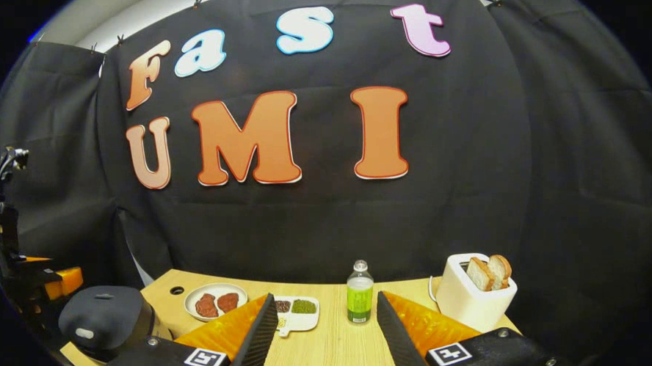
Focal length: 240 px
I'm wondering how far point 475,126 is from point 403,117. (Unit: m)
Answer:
0.248m
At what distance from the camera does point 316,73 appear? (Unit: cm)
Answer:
64.0cm
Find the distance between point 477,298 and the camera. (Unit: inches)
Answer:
13.4in
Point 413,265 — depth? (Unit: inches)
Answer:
27.8in
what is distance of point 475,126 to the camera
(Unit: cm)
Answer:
62.2cm
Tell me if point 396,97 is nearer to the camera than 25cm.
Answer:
no
